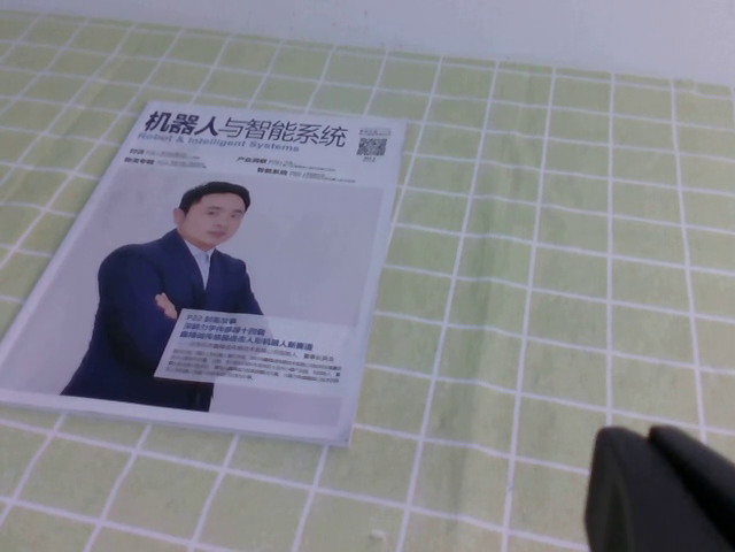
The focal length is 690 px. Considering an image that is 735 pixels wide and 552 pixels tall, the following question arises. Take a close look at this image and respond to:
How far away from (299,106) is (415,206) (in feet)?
0.491

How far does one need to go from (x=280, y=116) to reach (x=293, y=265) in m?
0.164

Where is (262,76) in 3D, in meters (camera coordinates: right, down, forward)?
(-0.088, -0.183, 0.596)

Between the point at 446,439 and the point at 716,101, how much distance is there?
387 millimetres

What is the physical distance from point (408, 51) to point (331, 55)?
0.068m

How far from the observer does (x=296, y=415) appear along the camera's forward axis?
1.242ft

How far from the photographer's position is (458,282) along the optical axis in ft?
1.446

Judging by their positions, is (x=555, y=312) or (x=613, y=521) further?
(x=555, y=312)

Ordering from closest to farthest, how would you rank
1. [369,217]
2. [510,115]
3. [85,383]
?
[85,383] < [369,217] < [510,115]

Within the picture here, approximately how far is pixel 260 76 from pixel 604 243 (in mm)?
319

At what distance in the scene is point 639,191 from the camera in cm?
49.7

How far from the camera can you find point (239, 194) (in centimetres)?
49.7

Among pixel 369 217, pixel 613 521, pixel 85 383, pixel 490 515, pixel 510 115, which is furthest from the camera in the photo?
pixel 510 115

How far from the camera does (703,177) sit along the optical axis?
0.506m

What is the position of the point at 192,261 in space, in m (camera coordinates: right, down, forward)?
(-0.113, -0.019, 0.454)

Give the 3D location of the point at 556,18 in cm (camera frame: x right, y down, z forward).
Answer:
(15.6, -22.2, 57.4)

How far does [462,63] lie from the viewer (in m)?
0.606

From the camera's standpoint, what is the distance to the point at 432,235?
470mm

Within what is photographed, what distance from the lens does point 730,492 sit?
0.301 ft

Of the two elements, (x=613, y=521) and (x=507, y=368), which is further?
(x=507, y=368)

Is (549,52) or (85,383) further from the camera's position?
(549,52)

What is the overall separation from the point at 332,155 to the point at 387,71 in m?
0.122

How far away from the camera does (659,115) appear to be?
0.555 meters
